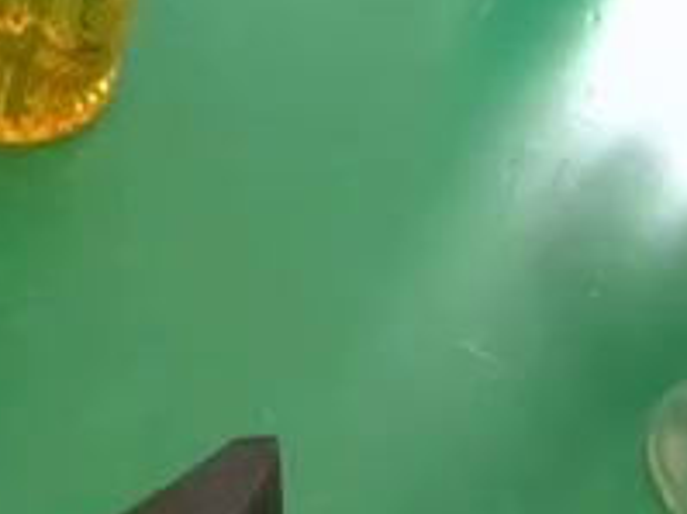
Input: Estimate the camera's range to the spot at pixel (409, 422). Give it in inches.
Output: 12.5 inches
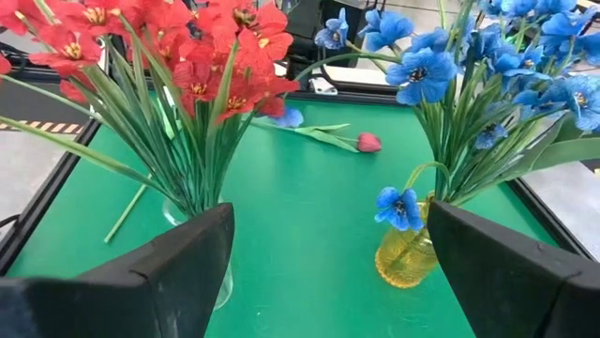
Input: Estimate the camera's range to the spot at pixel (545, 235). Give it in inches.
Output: 18.2 inches
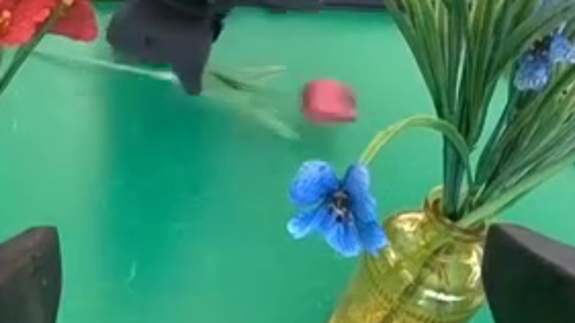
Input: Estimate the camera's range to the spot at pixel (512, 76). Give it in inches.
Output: 10.0 inches
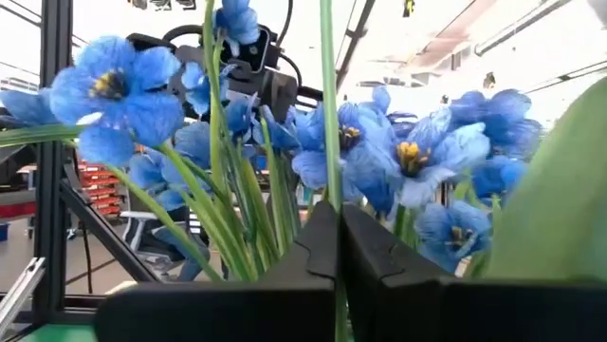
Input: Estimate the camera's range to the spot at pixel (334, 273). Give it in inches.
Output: 2.4 inches
